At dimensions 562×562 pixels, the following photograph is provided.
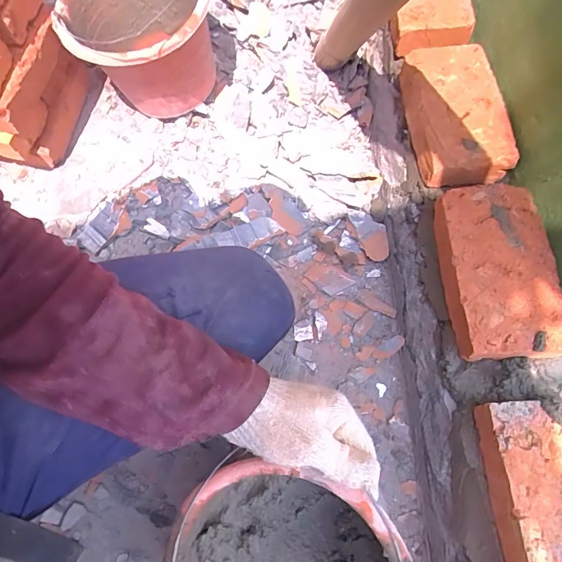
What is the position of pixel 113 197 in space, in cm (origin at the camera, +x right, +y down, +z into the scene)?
(-27.8, -14.0, 67.4)

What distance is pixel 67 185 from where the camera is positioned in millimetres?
676

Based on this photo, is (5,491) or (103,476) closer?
(5,491)

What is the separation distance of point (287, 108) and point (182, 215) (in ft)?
0.894

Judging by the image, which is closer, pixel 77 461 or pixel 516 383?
pixel 77 461

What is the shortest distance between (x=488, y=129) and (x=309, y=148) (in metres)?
0.277

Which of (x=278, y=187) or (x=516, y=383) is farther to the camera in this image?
(x=278, y=187)

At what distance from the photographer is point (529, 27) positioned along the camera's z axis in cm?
50.7

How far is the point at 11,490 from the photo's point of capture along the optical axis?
27.9 cm

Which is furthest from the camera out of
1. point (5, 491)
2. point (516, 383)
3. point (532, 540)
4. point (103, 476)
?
point (103, 476)

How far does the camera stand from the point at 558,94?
0.442m

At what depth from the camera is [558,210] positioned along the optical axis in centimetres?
44.3

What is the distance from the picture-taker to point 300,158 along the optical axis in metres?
0.678

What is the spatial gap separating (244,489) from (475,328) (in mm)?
282

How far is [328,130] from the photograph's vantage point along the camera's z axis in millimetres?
705

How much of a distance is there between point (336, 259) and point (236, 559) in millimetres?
404

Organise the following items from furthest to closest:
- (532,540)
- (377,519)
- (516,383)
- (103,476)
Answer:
1. (103,476)
2. (516,383)
3. (532,540)
4. (377,519)

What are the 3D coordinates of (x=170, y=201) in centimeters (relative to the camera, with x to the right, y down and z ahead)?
(-18.5, -13.3, 67.8)

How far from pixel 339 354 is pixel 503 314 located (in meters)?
0.229

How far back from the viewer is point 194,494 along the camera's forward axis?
1.171ft

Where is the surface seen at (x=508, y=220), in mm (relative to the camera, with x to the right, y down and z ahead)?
(255, -68, 455)

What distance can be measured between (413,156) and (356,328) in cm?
25.5

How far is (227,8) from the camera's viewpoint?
752 millimetres
